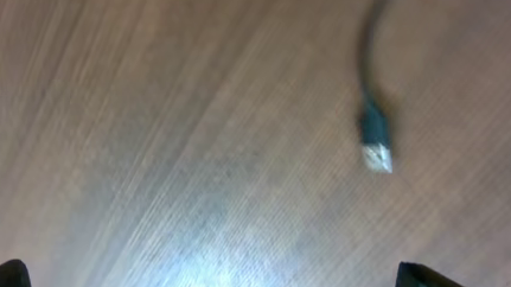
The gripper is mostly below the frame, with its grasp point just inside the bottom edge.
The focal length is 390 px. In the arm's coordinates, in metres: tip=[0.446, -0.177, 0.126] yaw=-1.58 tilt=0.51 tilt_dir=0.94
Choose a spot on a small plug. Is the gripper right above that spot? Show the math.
Small plug: at (372, 123)
Spot straight below the gripper: (317, 172)
Error right in the picture ≈ 0.028 m
Error up in the picture ≈ 0.028 m
Picture right, in the arm's axes = (cos(yaw), sin(yaw)) = (cos(-1.58), sin(-1.58)) = (-0.009, -1.000)
Picture up, in the arm's axes = (-sin(yaw), cos(yaw)) = (1.000, -0.009)
Move = error right × picture right + error up × picture up = 0.028 × (-0.009, -1.000) + 0.028 × (1.000, -0.009) = (0.028, -0.028) m
Target = tip + move = (0.446, -0.177) + (0.028, -0.028) = (0.474, -0.205) m
Distance to move = √(0.028² + (-0.028)²) = 0.040 m
Lined up (within 0.02 m)? 0.040 ≥ 0.02, so no
